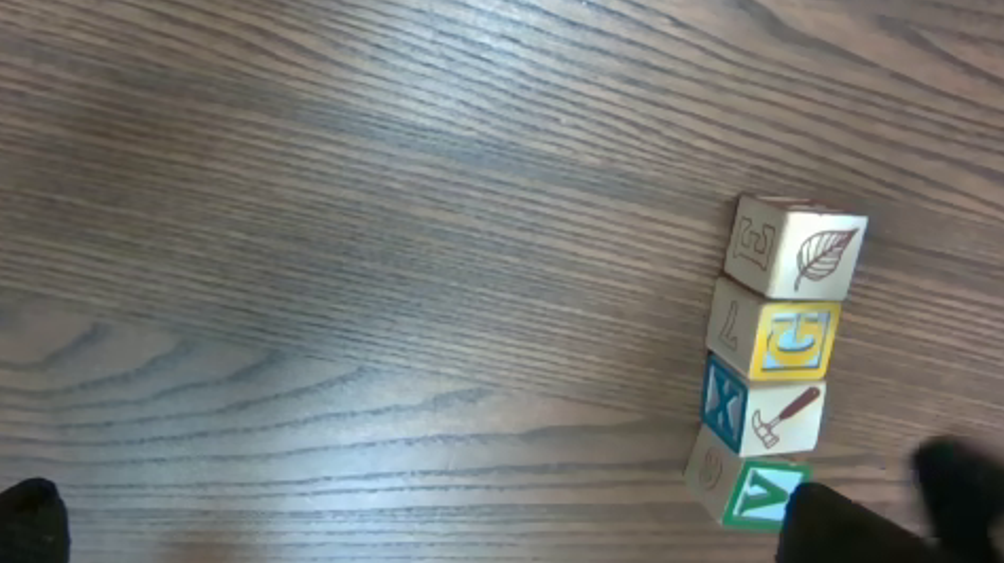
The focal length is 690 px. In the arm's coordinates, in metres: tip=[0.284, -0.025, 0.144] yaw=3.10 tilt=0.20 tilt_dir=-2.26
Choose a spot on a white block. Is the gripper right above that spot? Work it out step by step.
White block: at (795, 246)
Where the gripper would land: (358, 242)
Error right in the image ≈ 0.144 m
Error up in the image ≈ 0.005 m
Image right, in the arm's axes = (cos(yaw), sin(yaw)) = (cos(3.10), sin(3.10)) = (-0.999, 0.042)
Image up, in the arm's axes = (-sin(yaw), cos(yaw)) = (-0.042, -0.999)
Move = error right × image right + error up × image up = 0.144 × (-0.999, 0.042) + 0.005 × (-0.042, -0.999) = (-0.144, 0.001) m
New position = tip + move = (0.284, -0.025) + (-0.144, 0.001) = (0.140, -0.024) m
Length of the move = √((-0.144)² + 0.001²) = 0.144 m
Lined up (within 0.02 m)? 0.144 ≥ 0.02, so no
